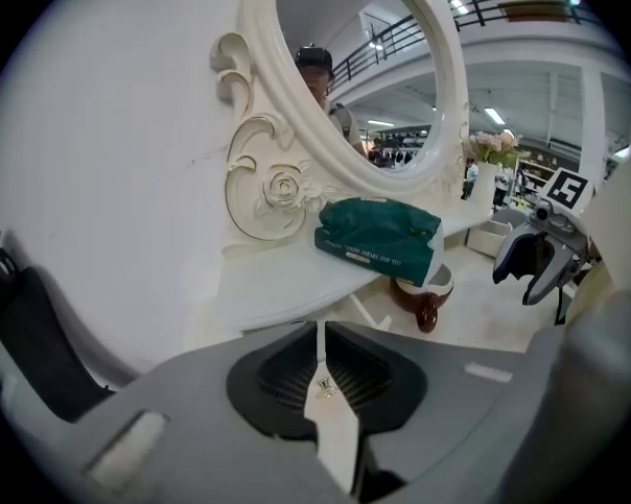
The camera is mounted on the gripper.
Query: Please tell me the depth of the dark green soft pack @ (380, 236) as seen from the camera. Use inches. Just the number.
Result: 6.6
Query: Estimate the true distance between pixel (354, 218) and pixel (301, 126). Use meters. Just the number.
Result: 0.143
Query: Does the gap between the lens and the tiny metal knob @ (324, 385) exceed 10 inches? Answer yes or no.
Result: no
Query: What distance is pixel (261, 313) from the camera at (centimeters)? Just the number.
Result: 15.6
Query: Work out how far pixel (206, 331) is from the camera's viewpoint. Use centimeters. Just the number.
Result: 23.2
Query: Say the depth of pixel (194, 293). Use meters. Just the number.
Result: 0.272
